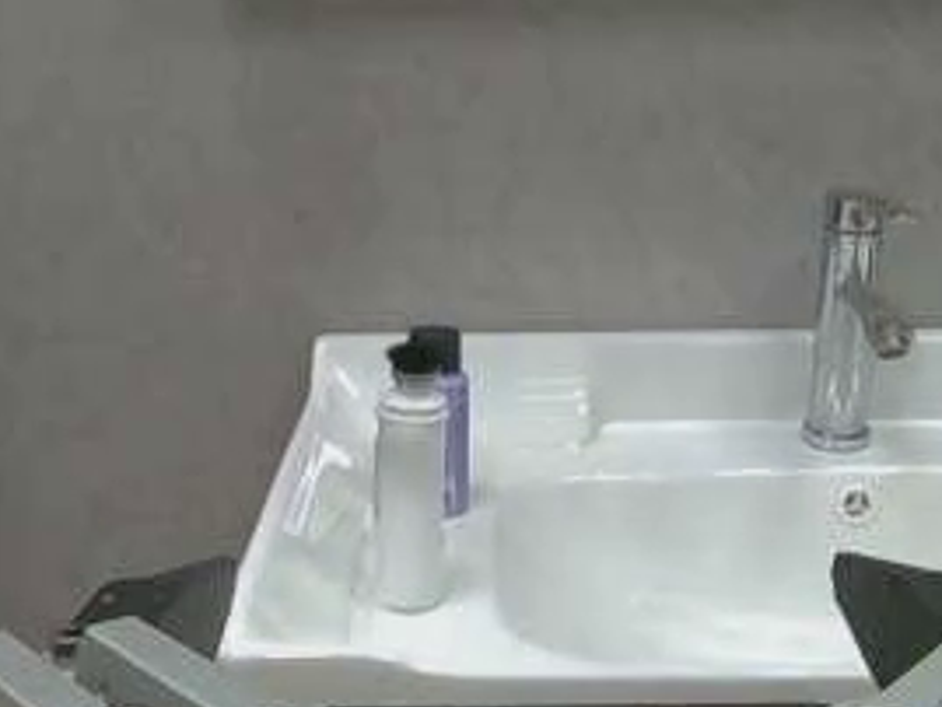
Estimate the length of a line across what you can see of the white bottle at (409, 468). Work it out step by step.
Actual span ≈ 15.0 cm
Edge pixels: (409, 344), (409, 610)
Apparent span = 610 - 344 = 266 px
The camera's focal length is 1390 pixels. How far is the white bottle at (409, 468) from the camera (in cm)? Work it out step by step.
Distance = focal length · actual span / apparent span = 1390 · 15.0 / 266 = 78.4 cm
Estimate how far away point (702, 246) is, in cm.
107.8
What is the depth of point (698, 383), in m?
1.07
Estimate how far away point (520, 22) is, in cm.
104.0
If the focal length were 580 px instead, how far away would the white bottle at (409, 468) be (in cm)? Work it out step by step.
Distance = focal length · actual span / apparent span = 580 · 15.0 / 266 = 32.7 cm
